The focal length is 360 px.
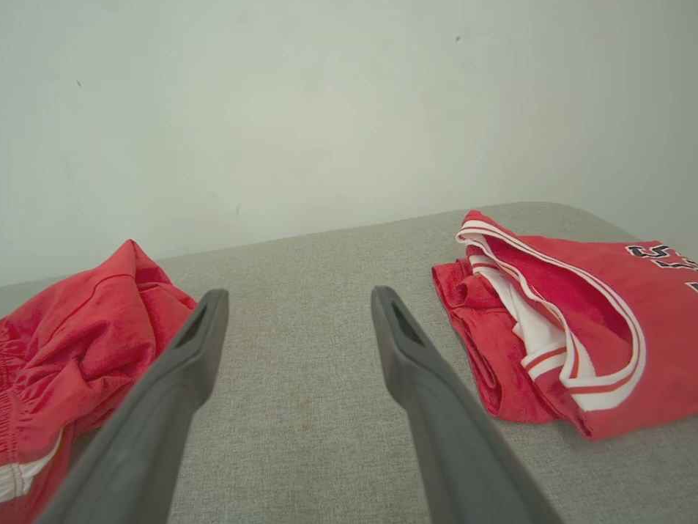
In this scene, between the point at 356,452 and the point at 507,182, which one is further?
the point at 507,182

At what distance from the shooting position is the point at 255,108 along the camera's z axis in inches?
21.80

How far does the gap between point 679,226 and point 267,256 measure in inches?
29.80

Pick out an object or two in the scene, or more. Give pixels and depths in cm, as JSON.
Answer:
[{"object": "folded jersey", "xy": [649, 314], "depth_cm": 23.5}, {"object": "garment", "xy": [63, 343], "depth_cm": 19.3}]

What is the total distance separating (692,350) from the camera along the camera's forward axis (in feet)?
0.705

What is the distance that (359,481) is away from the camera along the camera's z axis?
0.186m

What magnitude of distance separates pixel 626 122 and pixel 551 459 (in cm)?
63.1

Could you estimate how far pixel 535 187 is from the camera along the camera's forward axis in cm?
65.0

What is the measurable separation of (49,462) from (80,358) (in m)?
0.060

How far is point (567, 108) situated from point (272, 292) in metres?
0.551

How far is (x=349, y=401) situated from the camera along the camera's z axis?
22.7 cm

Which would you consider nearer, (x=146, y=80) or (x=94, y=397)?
(x=94, y=397)

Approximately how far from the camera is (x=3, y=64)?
489 millimetres

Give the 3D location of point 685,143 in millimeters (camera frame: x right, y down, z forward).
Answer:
(555, -195, 638)

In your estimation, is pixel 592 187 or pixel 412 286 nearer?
pixel 412 286

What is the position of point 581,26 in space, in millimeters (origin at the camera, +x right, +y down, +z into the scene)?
(329, -334, 551)

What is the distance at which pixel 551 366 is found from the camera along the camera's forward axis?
0.215m

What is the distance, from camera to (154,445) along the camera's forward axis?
0.058m
